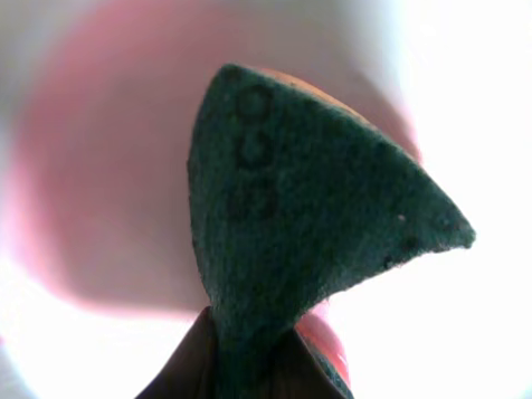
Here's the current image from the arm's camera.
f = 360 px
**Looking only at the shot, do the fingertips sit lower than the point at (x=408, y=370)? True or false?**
false

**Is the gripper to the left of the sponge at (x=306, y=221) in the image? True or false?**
true

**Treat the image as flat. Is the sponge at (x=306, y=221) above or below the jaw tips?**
above

